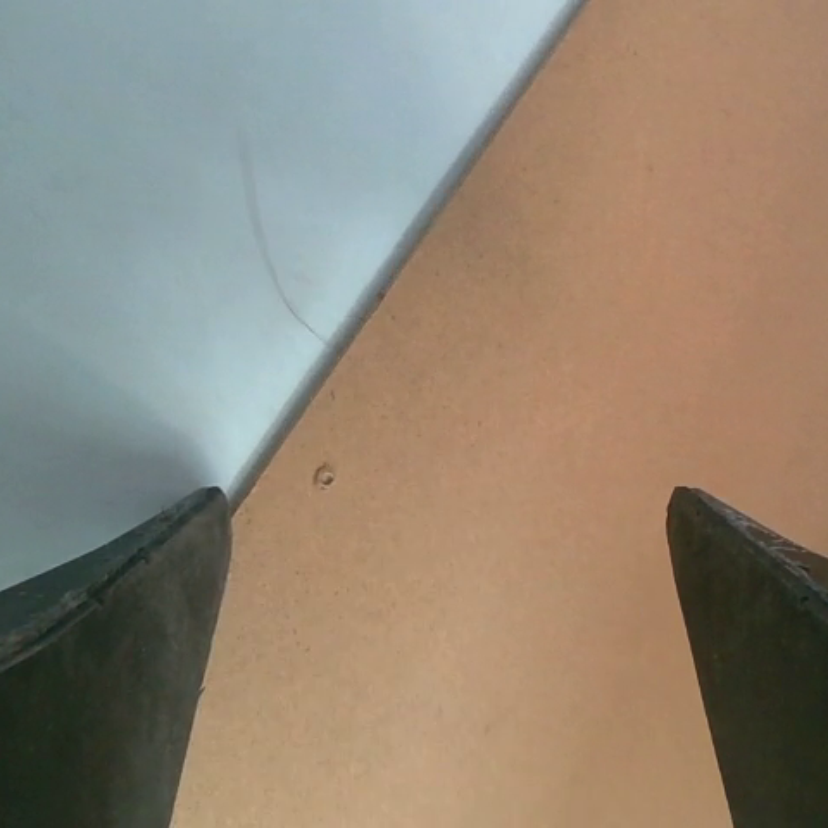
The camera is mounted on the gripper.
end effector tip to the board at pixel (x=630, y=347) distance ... 3.9 in
